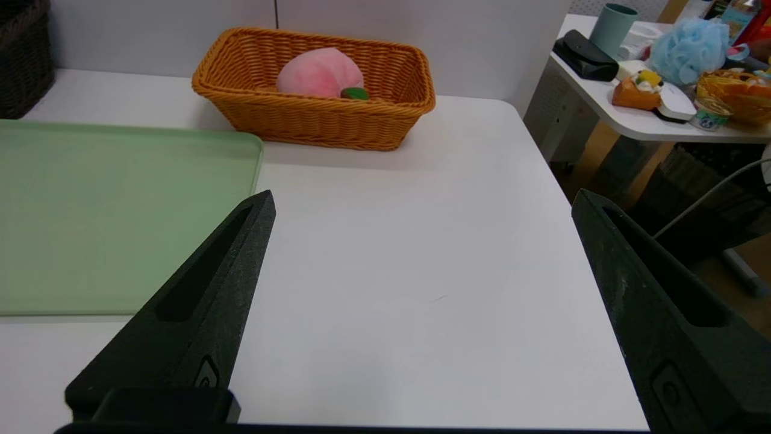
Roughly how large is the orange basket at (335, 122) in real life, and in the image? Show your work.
Actual span: about 28.9 cm
Edge pixels: (193, 76), (435, 102)
Span in the image = sqrt((435 - 193)^2 + (102 - 76)^2) = 243 px
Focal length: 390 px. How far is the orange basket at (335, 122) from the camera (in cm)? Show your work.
Depth = focal length * actual span / span in the image = 390 * 28.9 / 243 = 46.4 cm
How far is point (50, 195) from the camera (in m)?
0.411
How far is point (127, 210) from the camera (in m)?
0.410
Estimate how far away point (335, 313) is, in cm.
35.9
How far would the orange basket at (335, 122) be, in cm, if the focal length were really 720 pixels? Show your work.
Depth = focal length * actual span / span in the image = 720 * 28.9 / 243 = 85.6 cm
